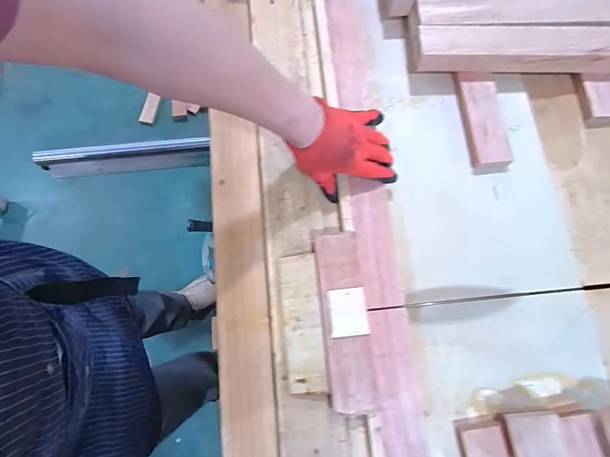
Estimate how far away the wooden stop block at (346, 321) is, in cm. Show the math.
Opposite edges: (334, 234), (355, 414)
True size ≈ 23.5 cm
Size in pixels = √((355 - 334)² + (414 - 234)²) = 181 px
Focal length ≈ 350 px
Depth = focal length · true size / size in pixels = 350 · 23.5 / 181 = 45.4 cm
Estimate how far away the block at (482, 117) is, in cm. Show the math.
Opposite edges: (471, 72), (493, 173)
True size ≈ 16.6 cm
Size in pixels = √((493 - 471)² + (173 - 72)²) = 103 px
Depth = focal length · true size / size in pixels = 350 · 16.6 / 103 = 56.4 cm
